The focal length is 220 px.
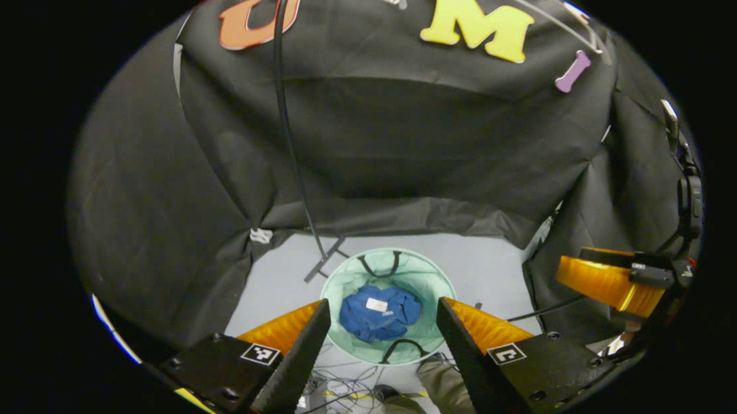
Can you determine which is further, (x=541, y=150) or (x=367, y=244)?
(x=367, y=244)

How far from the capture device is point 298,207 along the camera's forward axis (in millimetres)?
925

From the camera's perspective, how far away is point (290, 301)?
799 millimetres

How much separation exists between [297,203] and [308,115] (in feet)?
1.564

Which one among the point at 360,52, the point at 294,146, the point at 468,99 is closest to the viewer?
the point at 360,52

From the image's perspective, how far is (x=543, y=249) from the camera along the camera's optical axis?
28.71 inches

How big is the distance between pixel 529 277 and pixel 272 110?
1.351 metres

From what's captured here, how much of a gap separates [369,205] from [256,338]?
0.823 meters

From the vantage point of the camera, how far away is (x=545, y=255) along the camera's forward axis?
709 millimetres

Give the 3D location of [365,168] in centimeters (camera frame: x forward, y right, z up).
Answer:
(72.1, -1.0, 15.1)

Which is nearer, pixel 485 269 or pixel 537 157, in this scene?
pixel 537 157

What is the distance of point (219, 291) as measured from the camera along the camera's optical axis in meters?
0.711

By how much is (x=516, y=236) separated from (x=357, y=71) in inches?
40.51

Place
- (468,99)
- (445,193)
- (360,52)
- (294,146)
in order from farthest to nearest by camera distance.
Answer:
(445,193), (294,146), (468,99), (360,52)

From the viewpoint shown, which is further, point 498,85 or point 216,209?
point 216,209

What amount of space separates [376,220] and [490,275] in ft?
2.022

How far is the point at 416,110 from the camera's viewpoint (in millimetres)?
536

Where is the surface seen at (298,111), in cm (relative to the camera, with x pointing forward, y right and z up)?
(55.5, -21.4, 32.2)

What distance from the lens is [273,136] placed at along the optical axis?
63.8cm

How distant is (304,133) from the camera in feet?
2.040

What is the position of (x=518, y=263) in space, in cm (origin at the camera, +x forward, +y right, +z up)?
(85.0, 75.5, -32.5)

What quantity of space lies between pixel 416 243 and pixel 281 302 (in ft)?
2.245

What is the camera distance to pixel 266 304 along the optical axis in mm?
786
